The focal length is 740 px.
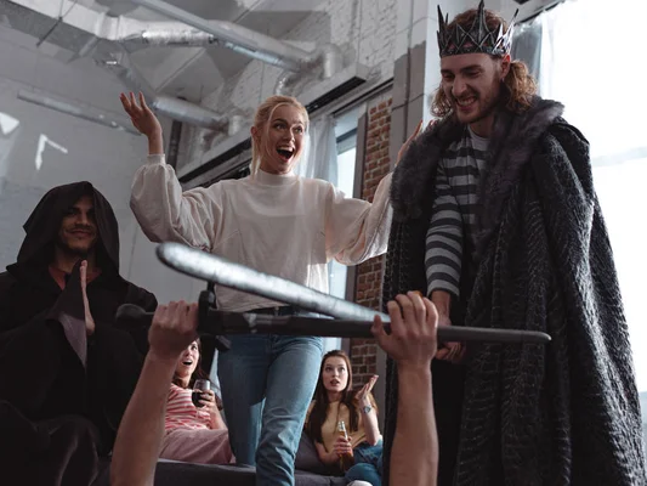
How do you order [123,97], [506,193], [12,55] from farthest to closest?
[12,55] → [123,97] → [506,193]

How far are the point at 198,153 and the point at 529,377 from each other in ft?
23.8

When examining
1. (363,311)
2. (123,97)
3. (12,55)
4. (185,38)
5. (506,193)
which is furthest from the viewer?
(12,55)

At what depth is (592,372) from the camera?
4.44 ft

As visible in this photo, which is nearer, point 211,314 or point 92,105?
point 211,314

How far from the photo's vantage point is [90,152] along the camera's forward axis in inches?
314

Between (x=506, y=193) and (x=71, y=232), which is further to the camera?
(x=71, y=232)

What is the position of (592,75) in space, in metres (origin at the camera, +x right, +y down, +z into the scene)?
(1.47, -0.91, 4.00)

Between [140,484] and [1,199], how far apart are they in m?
6.98

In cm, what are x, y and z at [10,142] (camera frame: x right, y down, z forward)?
(-317, -101, 749)

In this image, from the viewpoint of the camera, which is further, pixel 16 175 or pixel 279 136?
pixel 16 175

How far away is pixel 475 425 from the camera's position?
1.39 m

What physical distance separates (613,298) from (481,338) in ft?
2.21

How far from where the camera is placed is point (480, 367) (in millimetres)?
1446

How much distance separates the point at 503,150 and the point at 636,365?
7.38 feet

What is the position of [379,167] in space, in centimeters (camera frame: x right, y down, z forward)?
(40, -54, 527)

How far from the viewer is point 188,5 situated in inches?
279

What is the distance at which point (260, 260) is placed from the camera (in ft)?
6.98

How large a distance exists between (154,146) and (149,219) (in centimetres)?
20

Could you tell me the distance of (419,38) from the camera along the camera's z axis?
5080 mm

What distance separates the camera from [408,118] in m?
4.97

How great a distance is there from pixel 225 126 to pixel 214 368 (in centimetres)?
270

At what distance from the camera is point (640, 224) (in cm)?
358
